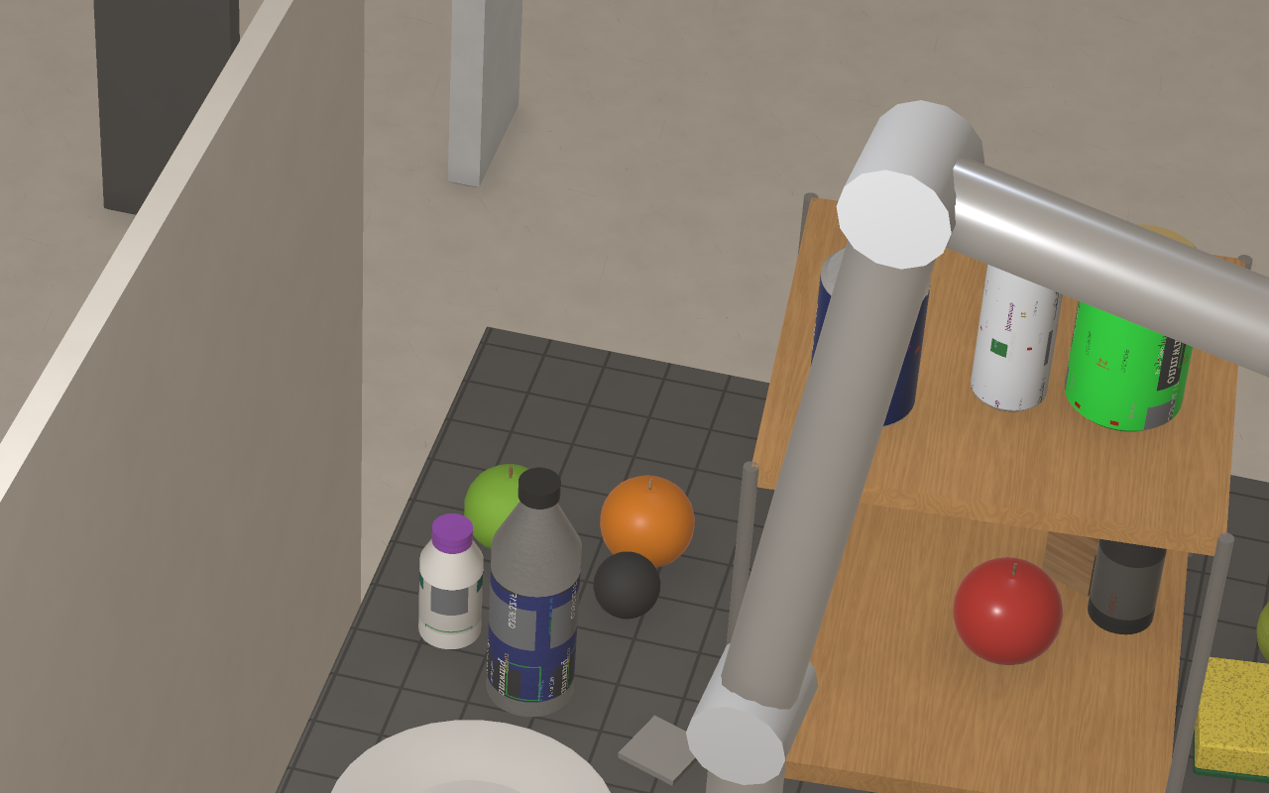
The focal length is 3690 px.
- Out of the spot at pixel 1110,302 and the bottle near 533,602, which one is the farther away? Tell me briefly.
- It's the bottle near 533,602.
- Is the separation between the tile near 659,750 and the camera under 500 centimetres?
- yes
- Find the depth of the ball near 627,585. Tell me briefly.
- Somewhere near 275 centimetres.
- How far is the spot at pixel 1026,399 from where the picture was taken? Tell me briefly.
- 253 centimetres from the camera.
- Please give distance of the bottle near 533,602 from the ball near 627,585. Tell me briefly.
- About 14 centimetres, straight-line.
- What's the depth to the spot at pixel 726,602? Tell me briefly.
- Looks like 280 centimetres.
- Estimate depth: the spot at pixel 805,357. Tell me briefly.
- Approximately 257 centimetres.
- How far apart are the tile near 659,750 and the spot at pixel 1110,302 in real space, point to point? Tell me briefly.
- Close to 68 centimetres.
